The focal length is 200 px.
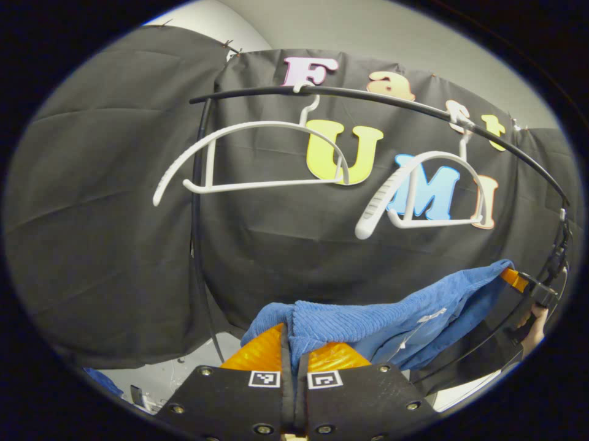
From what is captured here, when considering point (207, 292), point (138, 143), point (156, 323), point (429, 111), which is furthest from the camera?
point (207, 292)

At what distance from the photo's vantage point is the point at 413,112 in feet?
2.266

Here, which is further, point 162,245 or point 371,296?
point 371,296

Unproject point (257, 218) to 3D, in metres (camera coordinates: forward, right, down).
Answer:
(0.841, -0.162, -0.011)

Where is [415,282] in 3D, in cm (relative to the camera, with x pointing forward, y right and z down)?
(82.2, 62.7, 36.1)

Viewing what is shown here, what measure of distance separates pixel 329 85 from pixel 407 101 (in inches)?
30.42

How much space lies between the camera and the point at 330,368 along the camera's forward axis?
0.070 m

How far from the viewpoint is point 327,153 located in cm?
81.4

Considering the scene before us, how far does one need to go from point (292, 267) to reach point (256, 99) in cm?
94.7

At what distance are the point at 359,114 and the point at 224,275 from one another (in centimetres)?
114.6

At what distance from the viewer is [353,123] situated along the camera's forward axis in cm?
77.9

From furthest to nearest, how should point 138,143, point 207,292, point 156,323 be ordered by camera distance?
1. point 207,292
2. point 156,323
3. point 138,143

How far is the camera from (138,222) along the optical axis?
0.604 metres

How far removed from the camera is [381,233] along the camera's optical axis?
2.698ft

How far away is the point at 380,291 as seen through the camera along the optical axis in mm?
861

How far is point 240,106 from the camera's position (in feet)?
2.527

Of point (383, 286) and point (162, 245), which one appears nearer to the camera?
point (162, 245)

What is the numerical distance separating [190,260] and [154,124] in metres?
0.742

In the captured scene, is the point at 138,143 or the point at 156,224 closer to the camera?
the point at 138,143

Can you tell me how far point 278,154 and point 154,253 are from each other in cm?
74.2

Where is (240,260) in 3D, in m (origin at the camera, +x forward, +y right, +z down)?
(0.903, -0.263, 0.217)

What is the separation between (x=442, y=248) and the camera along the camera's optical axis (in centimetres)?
77.2

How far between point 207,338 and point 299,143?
1411 millimetres
